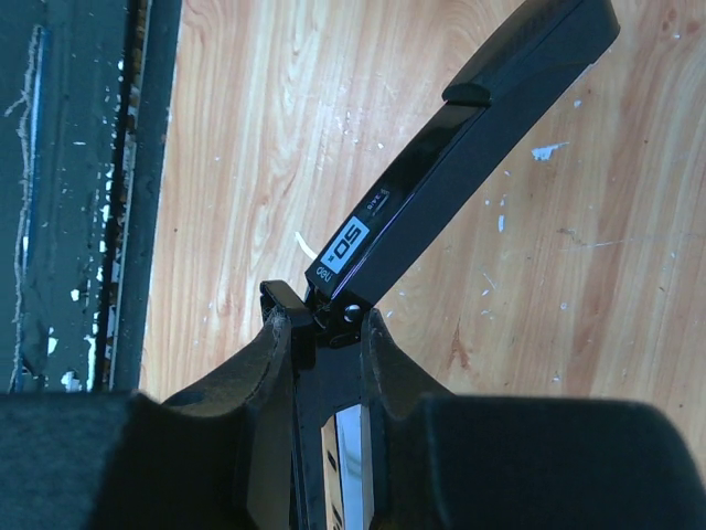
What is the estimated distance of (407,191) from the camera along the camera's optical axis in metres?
0.136

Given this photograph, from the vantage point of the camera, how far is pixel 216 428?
0.041m

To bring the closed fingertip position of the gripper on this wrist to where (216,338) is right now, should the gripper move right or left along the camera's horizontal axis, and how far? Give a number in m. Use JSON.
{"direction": "left", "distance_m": 0.079}

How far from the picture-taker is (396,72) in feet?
0.778

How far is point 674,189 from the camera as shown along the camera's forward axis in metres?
0.209

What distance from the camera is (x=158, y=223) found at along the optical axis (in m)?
0.280

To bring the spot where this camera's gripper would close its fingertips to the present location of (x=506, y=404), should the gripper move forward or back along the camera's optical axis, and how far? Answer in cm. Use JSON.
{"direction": "back", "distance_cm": 11.6}

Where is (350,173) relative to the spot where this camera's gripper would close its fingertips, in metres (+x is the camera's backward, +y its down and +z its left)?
(-0.098, -0.070, -0.007)

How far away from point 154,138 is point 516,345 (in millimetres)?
260

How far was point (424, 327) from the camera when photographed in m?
0.244

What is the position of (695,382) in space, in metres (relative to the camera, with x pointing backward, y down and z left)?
(-0.213, 0.060, -0.173)

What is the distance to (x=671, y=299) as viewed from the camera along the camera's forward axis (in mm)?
213

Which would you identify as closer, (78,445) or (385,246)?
(78,445)

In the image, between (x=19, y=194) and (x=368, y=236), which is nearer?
(x=368, y=236)

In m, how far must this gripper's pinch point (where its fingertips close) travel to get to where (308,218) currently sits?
0.117

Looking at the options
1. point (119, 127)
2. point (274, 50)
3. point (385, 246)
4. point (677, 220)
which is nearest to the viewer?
point (385, 246)

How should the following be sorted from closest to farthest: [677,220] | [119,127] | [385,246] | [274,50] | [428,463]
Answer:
[428,463] < [385,246] < [677,220] < [274,50] < [119,127]

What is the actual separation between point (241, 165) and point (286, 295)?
5.88 inches

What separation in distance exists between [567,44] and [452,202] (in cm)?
6.3

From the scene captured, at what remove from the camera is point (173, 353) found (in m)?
0.285

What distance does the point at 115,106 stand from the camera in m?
0.283

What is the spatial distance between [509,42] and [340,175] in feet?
0.422

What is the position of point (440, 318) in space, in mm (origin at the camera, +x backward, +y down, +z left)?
(-241, 32, -51)

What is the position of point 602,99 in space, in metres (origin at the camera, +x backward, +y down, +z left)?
(-0.214, -0.082, -0.127)

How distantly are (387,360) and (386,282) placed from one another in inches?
1.90

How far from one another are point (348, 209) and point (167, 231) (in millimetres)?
122
